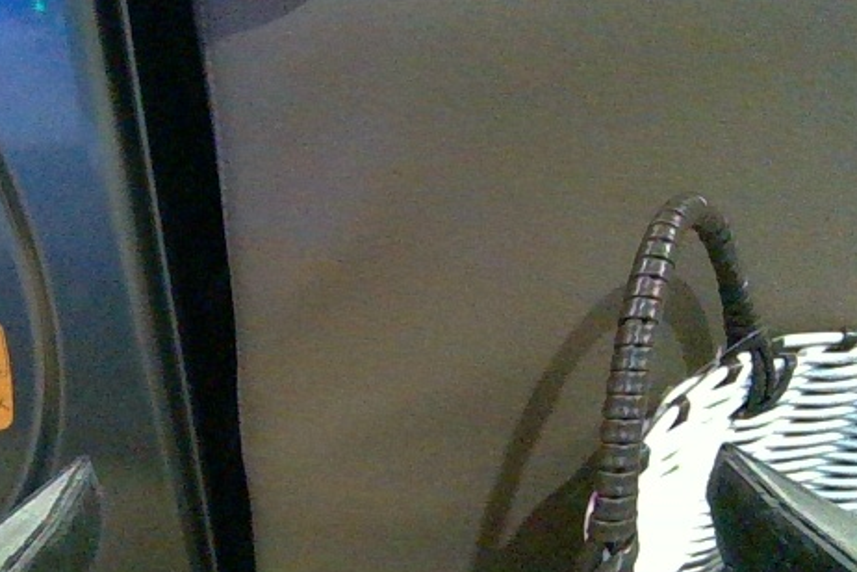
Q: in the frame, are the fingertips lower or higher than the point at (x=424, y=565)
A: The fingertips are higher in the frame.
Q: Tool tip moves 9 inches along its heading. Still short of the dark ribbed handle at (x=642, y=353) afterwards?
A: no
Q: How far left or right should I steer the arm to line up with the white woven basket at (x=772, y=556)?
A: It's 2 inches to the right.
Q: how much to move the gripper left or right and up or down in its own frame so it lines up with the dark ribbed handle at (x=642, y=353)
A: The gripper should go 3 inches to the right and 2 inches down.
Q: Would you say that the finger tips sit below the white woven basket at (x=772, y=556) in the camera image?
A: No.
